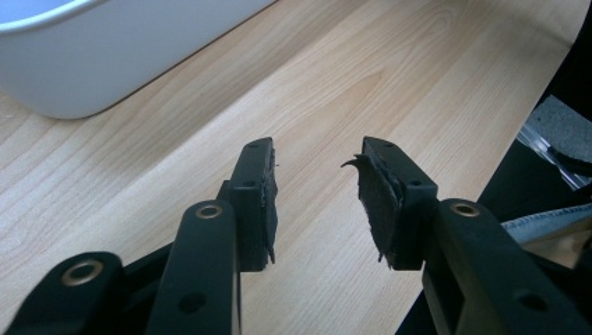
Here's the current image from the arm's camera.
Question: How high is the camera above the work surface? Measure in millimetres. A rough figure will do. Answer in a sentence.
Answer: The lens's height over the work surface is 186 mm.

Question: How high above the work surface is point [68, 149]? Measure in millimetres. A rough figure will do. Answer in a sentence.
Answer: Measured up from the work surface, point [68, 149] is at 0 mm.

